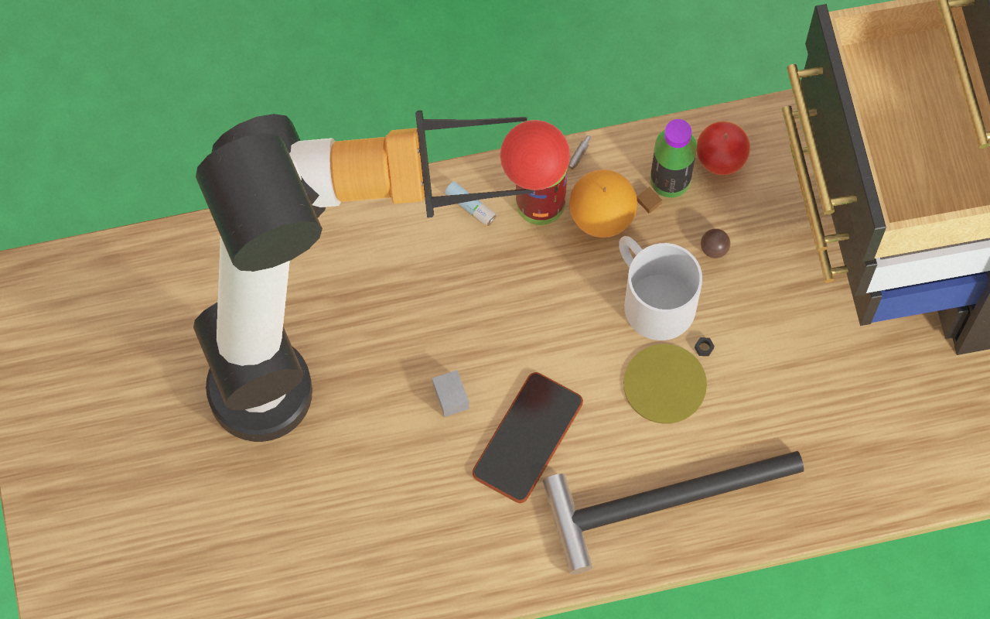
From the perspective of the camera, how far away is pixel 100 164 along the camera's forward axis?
3.689 meters

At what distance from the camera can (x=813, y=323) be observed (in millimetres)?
2783

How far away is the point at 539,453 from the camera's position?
2720mm

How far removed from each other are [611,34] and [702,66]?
0.151 m

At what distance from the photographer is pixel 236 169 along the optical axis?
2.247 meters

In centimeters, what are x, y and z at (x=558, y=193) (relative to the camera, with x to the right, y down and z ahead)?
(7.2, -13.2, 275.6)

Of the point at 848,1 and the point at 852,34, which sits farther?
the point at 848,1

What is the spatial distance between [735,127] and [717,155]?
0.042 metres

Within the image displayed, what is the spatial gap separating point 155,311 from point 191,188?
2.974 feet

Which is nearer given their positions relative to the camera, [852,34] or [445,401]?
[852,34]

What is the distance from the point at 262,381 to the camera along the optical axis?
2577mm

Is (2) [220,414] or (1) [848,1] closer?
(2) [220,414]

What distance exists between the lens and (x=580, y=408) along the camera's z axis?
8.998 feet

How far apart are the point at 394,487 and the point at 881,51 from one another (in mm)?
724

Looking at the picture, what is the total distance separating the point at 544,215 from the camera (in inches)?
110.23

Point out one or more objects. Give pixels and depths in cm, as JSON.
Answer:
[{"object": "bottle", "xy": [674, 159], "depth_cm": 274.4}, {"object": "mug", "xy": [660, 288], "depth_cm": 279.4}]

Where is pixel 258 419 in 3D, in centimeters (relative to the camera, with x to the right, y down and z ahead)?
(-26.5, 12.4, 270.7)

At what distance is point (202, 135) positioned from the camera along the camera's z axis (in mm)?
3705
